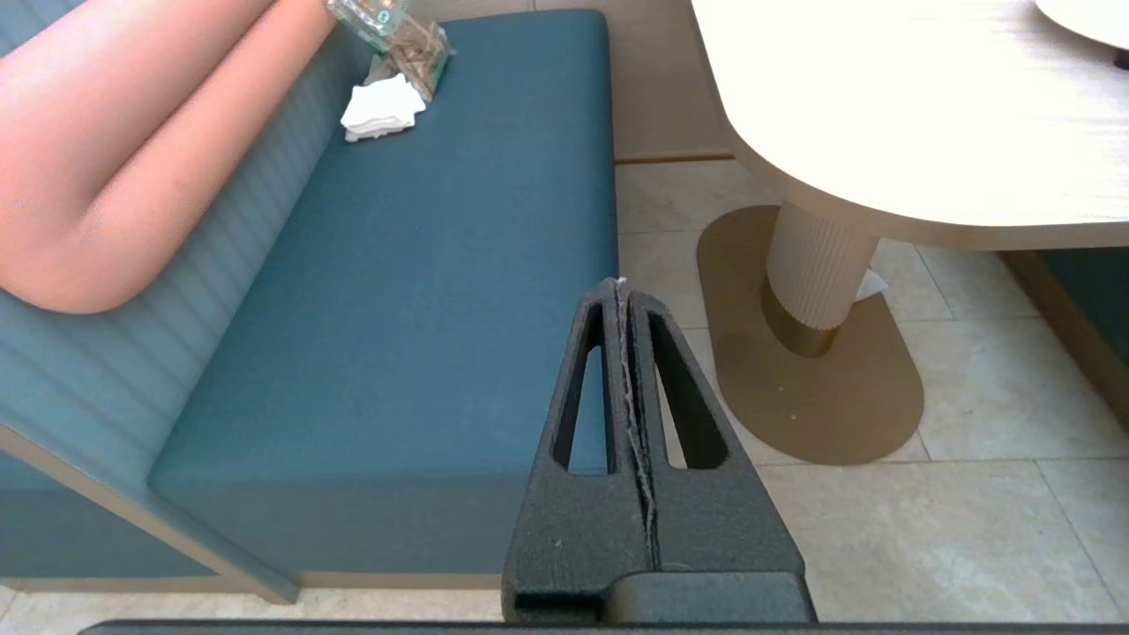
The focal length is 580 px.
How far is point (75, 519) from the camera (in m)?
0.698
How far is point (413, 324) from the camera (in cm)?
71.8
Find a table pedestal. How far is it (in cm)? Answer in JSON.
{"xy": [816, 272], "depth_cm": 105.4}
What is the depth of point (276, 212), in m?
0.878
